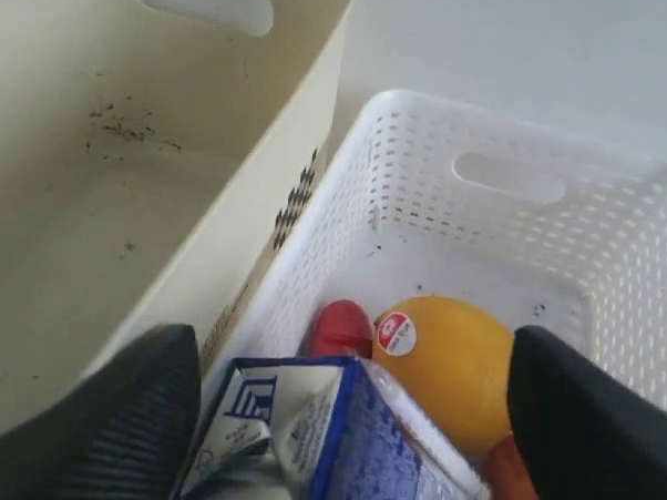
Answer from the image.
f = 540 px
Are the gripper fingertips closer than 50mm to the lemon? Answer: no
